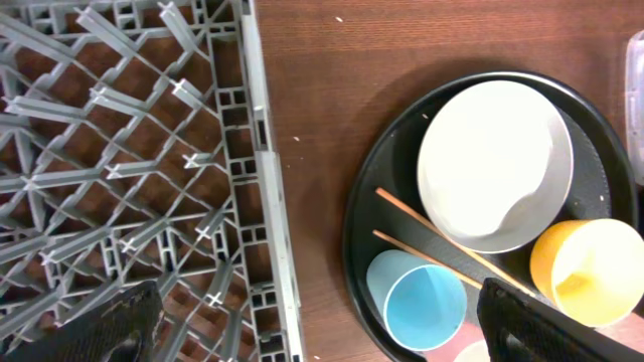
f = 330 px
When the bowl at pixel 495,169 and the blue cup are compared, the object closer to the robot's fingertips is the blue cup.
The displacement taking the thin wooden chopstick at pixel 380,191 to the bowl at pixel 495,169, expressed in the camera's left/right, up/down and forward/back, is 13.5 cm right, 2.4 cm up and 2.3 cm forward.
